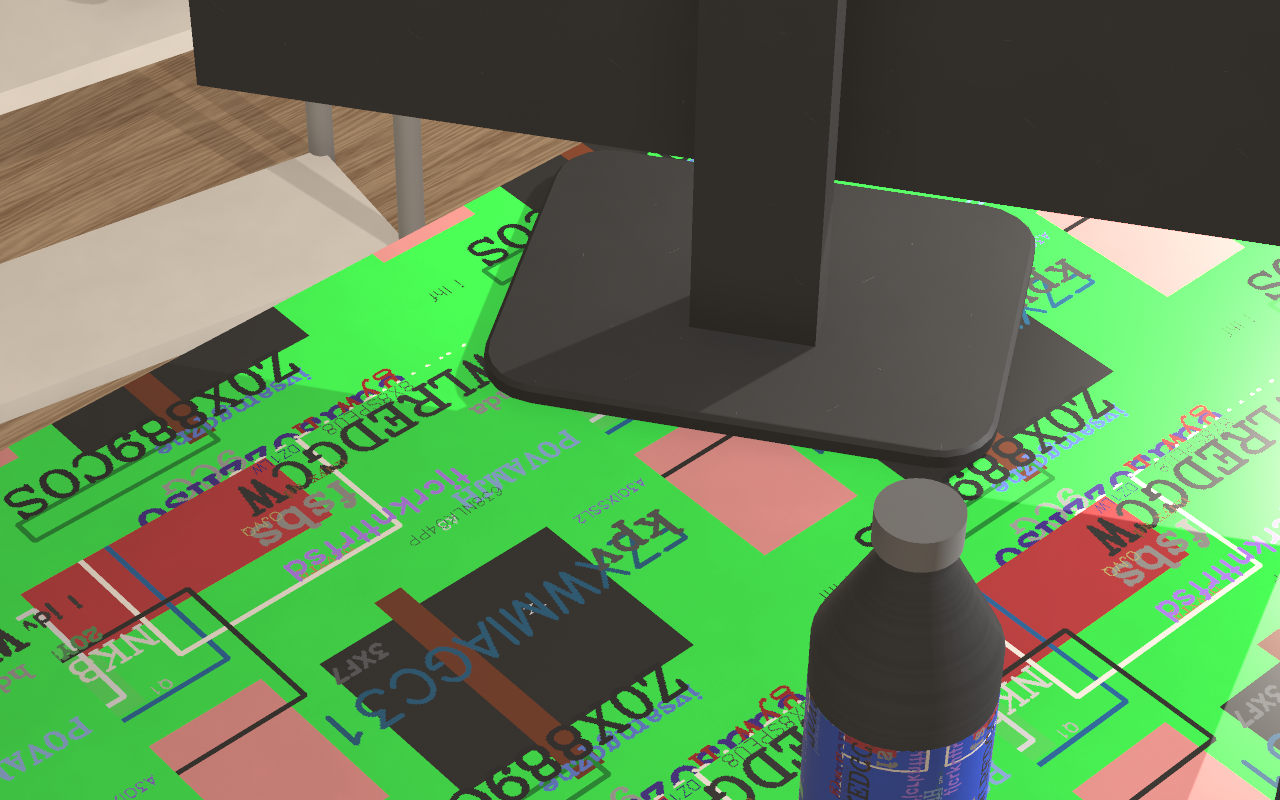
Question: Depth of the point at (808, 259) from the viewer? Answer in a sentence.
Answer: From the viewpoint of this photo, the point at (808, 259) is 4.3 feet away.

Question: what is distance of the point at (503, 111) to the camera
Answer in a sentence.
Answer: Along the camera's viewing axis, the point at (503, 111) is 4.4 feet out.

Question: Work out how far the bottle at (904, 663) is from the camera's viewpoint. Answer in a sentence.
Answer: The bottle at (904, 663) has a depth from the camera of 3.4 feet.

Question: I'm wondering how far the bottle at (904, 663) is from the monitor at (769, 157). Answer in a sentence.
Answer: The 3D distance between the monitor at (769, 157) and the bottle at (904, 663) comes to 1.1 feet.

